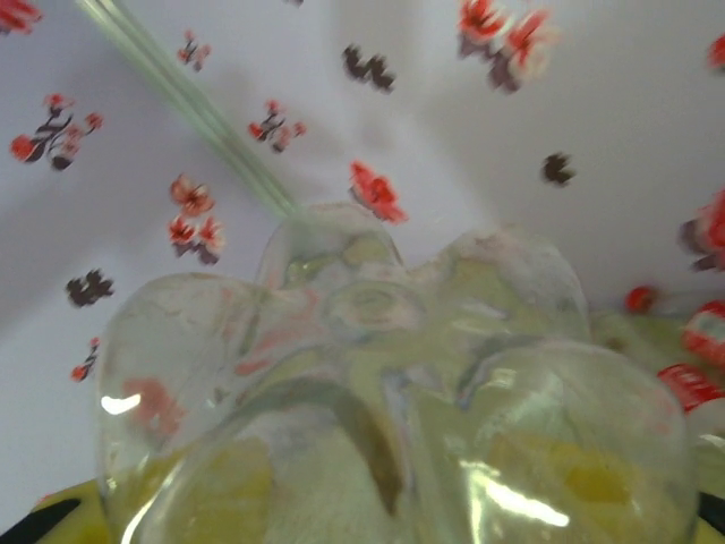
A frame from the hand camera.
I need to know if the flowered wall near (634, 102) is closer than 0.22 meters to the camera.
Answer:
no
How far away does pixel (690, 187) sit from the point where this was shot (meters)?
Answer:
around 0.403 meters
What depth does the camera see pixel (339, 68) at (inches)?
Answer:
around 20.0 inches
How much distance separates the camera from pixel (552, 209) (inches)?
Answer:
around 19.9 inches
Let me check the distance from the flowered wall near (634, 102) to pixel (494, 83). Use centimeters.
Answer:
around 12.4 centimeters
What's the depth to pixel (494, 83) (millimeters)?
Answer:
around 425 millimeters
